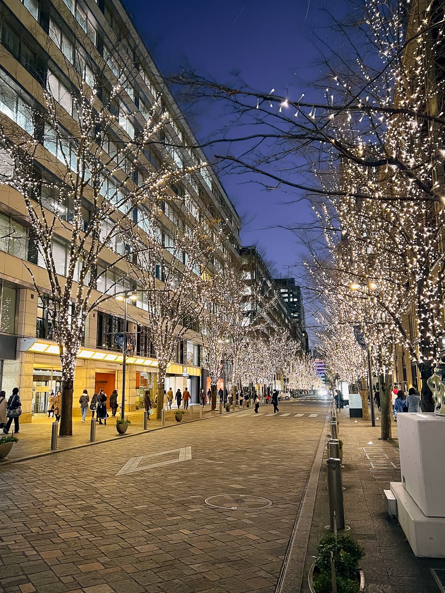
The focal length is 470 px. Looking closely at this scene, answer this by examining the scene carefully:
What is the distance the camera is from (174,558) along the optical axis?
527 cm

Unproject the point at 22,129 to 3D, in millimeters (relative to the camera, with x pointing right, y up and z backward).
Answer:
(-9472, 7937, -22102)

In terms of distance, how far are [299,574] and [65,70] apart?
30316 millimetres

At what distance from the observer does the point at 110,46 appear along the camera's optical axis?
31678 millimetres

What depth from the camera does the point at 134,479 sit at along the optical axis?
9993mm

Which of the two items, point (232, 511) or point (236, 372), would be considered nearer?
point (232, 511)

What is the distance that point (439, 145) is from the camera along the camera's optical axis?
1003 cm

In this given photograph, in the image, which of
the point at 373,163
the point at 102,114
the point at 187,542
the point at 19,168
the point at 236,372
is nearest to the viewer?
the point at 373,163

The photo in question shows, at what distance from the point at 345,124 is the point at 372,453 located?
29.5 ft

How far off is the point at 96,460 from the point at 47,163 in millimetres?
18586

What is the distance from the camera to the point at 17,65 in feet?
76.8

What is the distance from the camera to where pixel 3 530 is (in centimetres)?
636

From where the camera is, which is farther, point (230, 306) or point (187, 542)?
point (230, 306)

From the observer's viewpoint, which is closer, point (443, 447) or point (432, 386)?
point (443, 447)

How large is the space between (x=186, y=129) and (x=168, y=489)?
44373 millimetres

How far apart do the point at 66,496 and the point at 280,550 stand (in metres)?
4.53

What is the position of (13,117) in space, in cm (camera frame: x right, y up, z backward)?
(-1047, 895, -2337)

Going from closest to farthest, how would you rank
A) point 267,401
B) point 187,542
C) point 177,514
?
point 187,542 < point 177,514 < point 267,401

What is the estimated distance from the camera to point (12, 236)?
2294 cm

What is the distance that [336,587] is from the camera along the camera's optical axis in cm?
337

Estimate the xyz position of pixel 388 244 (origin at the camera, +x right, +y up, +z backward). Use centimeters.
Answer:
(512, 161, -1451)

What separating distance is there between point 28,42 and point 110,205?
1170 centimetres

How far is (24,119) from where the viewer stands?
2444 centimetres
